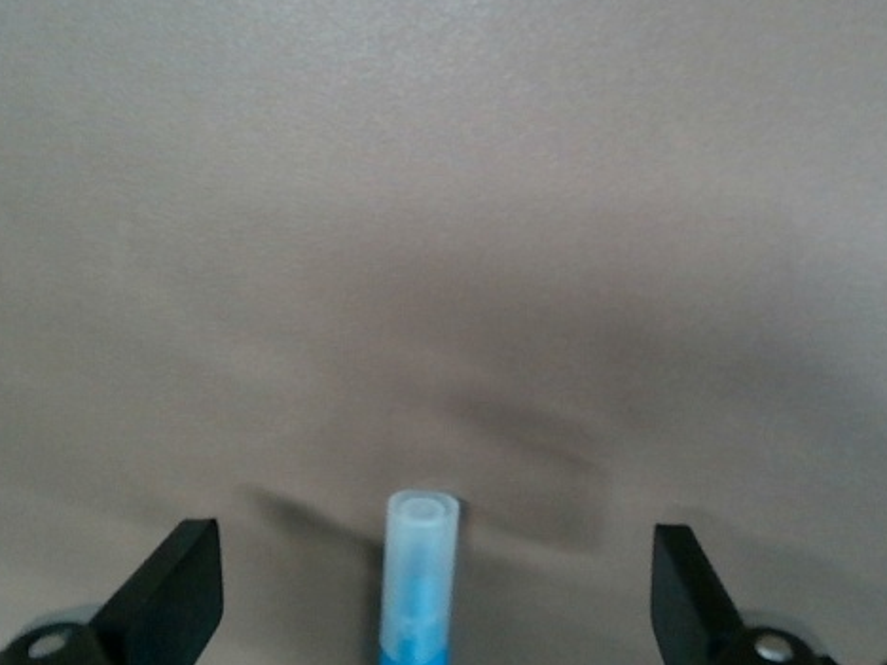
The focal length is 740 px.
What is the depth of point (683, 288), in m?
0.154
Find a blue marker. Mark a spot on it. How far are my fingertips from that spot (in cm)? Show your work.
Where the fingertips would meet: at (445, 542), depth ≈ 16.4 cm
Blue marker: at (423, 518), depth ≈ 16.3 cm
Forward = object depth - fingertip depth = 16.3 - 16.4 = -0.1 cm
Right of the fingertips ≈ -0.5 cm
Down from the fingertips ≈ -0.6 cm
Total distance = sqrt(forward^2 + right^2 + down^2) = sqrt((-0.1)^2 + (-0.5)^2 + (-0.6)^2) = 0.8 cm
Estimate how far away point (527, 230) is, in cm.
15.3
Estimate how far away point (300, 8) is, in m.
0.147
